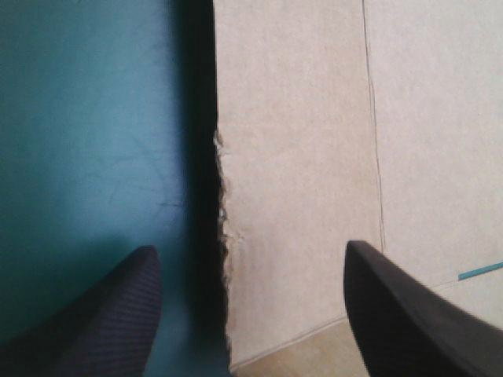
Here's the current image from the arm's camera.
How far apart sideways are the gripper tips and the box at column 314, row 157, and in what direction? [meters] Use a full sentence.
The TCP must translate sideways to align with the box at column 314, row 157, by 0.028 meters right.

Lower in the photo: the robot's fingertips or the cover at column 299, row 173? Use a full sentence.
In the photo, the robot's fingertips appear lower than the cover at column 299, row 173.

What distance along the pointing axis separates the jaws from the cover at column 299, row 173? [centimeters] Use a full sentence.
To be level with the cover at column 299, row 173, the gripper must still advance 5.2 centimeters.

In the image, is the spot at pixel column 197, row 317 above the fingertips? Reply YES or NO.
NO.

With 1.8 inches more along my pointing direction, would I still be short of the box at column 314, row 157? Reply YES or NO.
YES.

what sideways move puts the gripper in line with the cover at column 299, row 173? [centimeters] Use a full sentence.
Measured left/right from the fingertips, the cover at column 299, row 173 sits 2.0 centimeters right.

